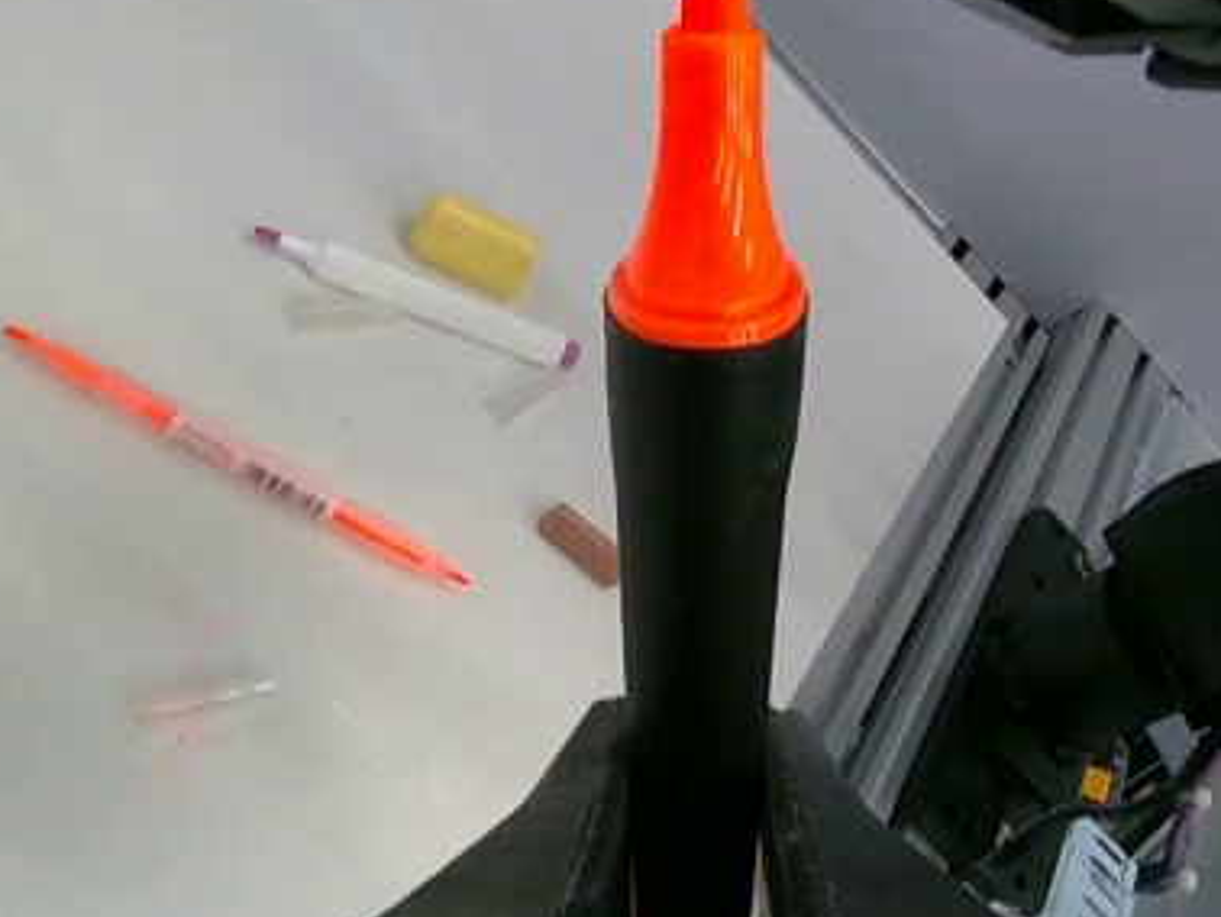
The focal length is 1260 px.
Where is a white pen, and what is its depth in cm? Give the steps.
Position in the image: (373, 279)
Endpoints: (253, 230), (578, 358)
Size in the image = √((578 − 253)² + (358 − 230)²) = 349 px
Physical size ≈ 11.2 cm
Depth = focal length × physical size ÷ size in the image = 1260 × 11.2 ÷ 349 = 40.4 cm
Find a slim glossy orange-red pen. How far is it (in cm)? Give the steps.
Position in the image: (192, 434)
Endpoints: (8, 330), (468, 586)
Size in the image = √((468 − 8)² + (586 − 330)²) = 526 px
Physical size ≈ 13.8 cm
Depth = focal length × physical size ÷ size in the image = 1260 × 13.8 ÷ 526 = 33.1 cm
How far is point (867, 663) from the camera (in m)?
0.481
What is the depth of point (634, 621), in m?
0.113
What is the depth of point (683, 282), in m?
0.095
